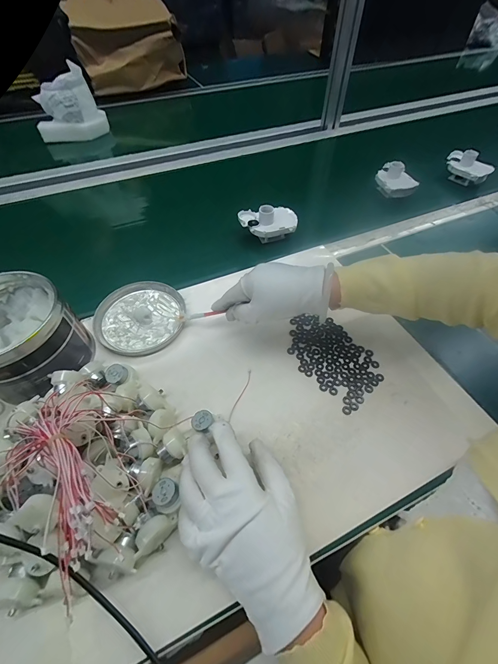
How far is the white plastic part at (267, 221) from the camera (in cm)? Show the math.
Opposite edges: (243, 227), (296, 214)
Real size ≈ 10.2 cm
Size in the image = sqrt((296 - 243)^2 + (227 - 214)^2) = 55 px
Focal length ≈ 290 px
Depth = focal length * real size / size in the image = 290 * 10.2 / 55 = 53.8 cm
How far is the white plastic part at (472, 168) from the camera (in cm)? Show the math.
Opposite edges: (447, 168), (495, 168)
Real size ≈ 11.1 cm
Size in the image = 495 - 447 = 48 px
Depth = focal length * real size / size in the image = 290 * 11.1 / 48 = 67.1 cm
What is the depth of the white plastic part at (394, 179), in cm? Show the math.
Opposite edges: (384, 164), (408, 195)
Real size ≈ 8.6 cm
Size in the image = sqrt((408 - 384)^2 + (195 - 164)^2) = 39 px
Depth = focal length * real size / size in the image = 290 * 8.6 / 39 = 63.9 cm
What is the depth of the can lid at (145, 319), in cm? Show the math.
Opposite edges: (93, 317), (186, 317)
Real size ≈ 14.0 cm
Size in the image = 186 - 93 = 93 px
Depth = focal length * real size / size in the image = 290 * 14.0 / 93 = 43.7 cm
